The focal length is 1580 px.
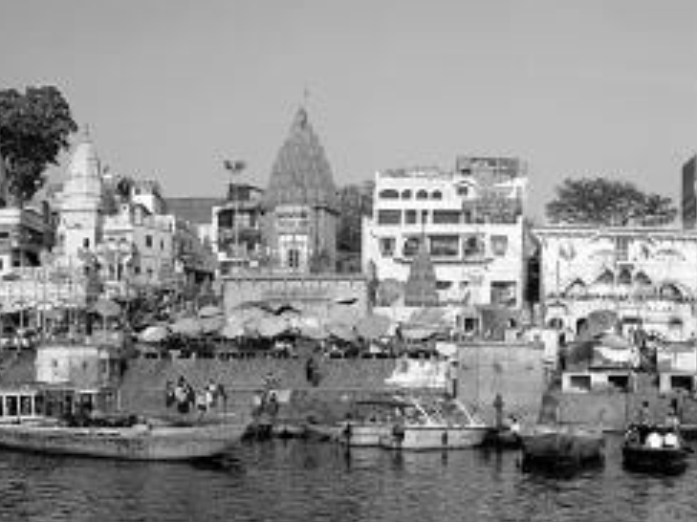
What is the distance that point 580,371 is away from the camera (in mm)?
59210

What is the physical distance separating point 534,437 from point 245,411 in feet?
55.5

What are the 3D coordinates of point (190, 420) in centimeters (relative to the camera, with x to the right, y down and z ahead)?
(-513, 529, 5407)

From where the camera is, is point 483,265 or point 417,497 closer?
point 417,497

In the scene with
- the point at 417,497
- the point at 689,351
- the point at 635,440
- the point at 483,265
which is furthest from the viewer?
the point at 483,265

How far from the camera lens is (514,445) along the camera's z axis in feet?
159

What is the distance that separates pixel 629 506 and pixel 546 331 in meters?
30.8

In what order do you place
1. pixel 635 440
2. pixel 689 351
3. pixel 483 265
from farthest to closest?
pixel 483 265 → pixel 689 351 → pixel 635 440

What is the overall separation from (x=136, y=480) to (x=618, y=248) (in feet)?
120

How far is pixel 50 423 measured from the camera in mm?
48792

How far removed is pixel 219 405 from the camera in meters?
57.5

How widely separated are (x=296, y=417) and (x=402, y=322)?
10245 millimetres

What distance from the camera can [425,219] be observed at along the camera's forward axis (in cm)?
7499

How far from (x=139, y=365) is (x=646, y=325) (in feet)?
68.8

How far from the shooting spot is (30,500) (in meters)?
35.8

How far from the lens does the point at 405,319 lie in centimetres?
6685

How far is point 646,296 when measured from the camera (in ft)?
224

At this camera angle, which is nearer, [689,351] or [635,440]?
[635,440]

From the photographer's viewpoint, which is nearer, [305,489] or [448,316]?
[305,489]

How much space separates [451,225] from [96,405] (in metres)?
21.5

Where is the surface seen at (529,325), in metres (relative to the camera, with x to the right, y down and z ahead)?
(7.67, 2.75, 67.39)

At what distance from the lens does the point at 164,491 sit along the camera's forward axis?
3701 centimetres

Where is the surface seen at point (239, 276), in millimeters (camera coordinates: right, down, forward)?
(-4675, 706, 71422)
